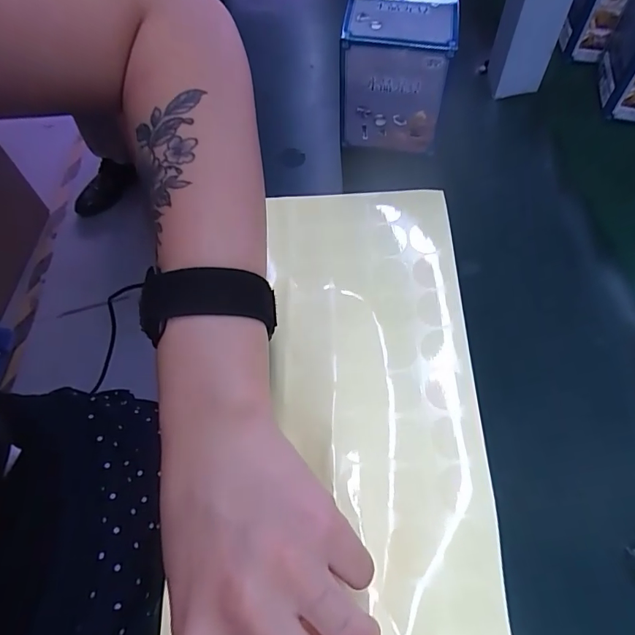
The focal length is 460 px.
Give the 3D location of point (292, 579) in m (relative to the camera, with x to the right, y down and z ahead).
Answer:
(-0.008, 0.092, 0.167)

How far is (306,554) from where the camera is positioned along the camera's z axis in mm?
170

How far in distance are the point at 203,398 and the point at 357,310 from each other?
132 mm

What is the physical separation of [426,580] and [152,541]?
24.3cm

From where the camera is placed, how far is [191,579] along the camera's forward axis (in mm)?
167

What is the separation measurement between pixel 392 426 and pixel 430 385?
0.108 ft

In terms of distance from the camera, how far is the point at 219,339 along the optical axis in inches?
7.93

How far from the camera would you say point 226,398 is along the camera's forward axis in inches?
7.64

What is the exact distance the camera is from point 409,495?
0.242 m

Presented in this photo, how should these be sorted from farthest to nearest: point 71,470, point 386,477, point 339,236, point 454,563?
1. point 71,470
2. point 339,236
3. point 386,477
4. point 454,563

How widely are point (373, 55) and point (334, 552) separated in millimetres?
311

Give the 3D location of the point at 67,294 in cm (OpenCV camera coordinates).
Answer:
(-64.7, -6.2, 125.7)

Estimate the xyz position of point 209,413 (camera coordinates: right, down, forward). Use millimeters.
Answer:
(-43, 39, 192)

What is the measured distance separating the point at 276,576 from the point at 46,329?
1.218m

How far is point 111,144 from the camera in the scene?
117.1 centimetres

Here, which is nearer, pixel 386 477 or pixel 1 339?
pixel 386 477

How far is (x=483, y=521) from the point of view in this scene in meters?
0.227

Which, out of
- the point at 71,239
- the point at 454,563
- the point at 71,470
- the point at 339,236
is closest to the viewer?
the point at 454,563

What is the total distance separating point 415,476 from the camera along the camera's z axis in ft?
0.807

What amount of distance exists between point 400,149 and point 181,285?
0.789ft

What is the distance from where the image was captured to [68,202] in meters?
1.494

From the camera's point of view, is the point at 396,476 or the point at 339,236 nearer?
the point at 396,476
